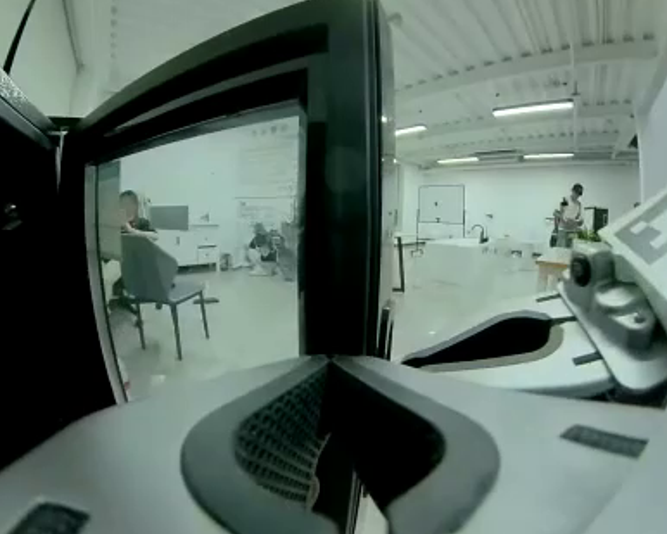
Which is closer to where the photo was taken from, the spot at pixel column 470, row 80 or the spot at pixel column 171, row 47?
the spot at pixel column 171, row 47

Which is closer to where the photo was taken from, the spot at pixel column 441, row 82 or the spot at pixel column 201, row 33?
the spot at pixel column 201, row 33

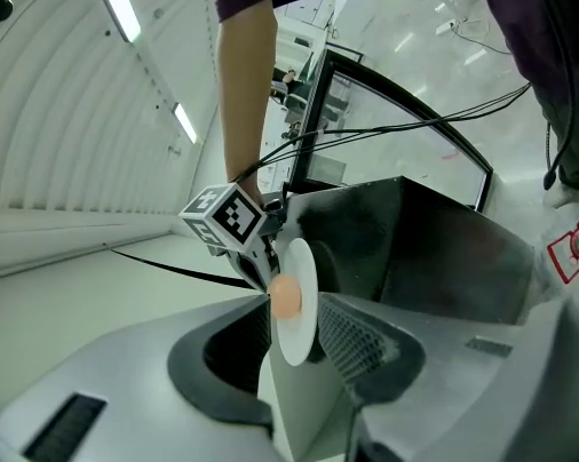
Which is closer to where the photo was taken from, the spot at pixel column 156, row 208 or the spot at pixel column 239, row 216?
the spot at pixel column 239, row 216

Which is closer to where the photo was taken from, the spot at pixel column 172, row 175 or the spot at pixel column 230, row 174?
the spot at pixel column 230, row 174

